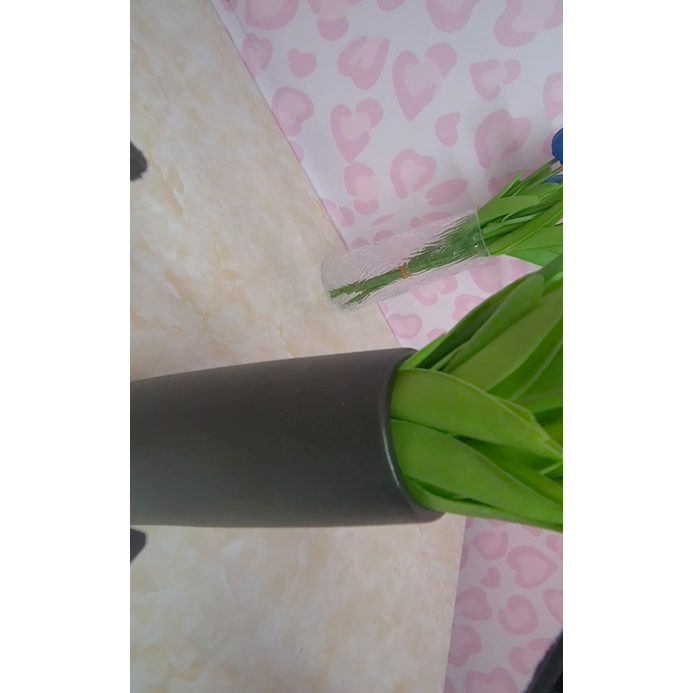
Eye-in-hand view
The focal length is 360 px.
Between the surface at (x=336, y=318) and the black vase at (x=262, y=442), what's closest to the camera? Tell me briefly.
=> The black vase at (x=262, y=442) is closer.
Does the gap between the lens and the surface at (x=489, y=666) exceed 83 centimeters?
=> no
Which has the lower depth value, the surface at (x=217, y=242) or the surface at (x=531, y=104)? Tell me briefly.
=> The surface at (x=217, y=242), by the look of it.
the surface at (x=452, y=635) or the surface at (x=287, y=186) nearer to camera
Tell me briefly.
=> The surface at (x=287, y=186) sits closer.
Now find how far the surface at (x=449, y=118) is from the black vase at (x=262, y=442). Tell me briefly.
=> Straight line: 48.9 centimeters.
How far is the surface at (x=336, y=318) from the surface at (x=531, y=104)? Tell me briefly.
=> About 33.8 centimeters apart.
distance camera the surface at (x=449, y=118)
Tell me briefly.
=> The camera is 46.8 centimeters from the surface at (x=449, y=118).
